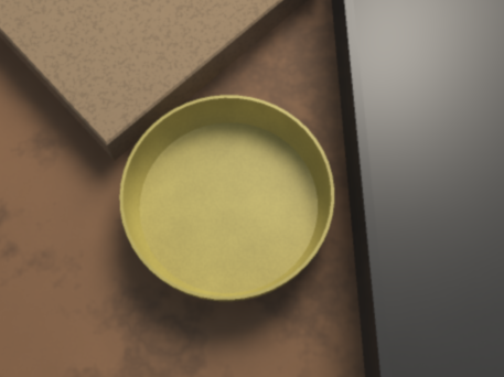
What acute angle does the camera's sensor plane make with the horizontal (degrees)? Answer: approx. 18 degrees
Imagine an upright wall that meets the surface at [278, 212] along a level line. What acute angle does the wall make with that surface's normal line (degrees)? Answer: approx. 0 degrees
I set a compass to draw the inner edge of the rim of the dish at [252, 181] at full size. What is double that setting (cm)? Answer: approx. 7cm
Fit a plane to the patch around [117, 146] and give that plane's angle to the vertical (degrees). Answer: approx. 0 degrees
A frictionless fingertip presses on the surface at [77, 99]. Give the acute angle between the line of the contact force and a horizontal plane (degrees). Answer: approx. 89 degrees
